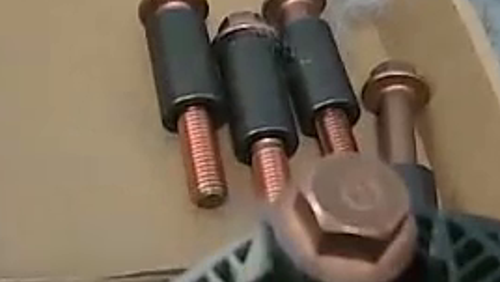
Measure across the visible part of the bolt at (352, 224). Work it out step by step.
True size ≈ 1.8 cm
Endpoints: (304, 176), (400, 273)
Apparent size = √((400 - 304)² + (273 - 176)²) = 136 px
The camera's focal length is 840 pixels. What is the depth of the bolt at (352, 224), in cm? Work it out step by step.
Distance from the camera = focal length · true size / apparent size = 840 · 1.8 / 136 = 11.1 cm
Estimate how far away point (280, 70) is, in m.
0.249
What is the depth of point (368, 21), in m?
0.287
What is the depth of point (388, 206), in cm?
11.1
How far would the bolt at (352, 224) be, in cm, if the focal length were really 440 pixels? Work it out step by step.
Distance from the camera = focal length · true size / apparent size = 440 · 1.8 / 136 = 5.8 cm
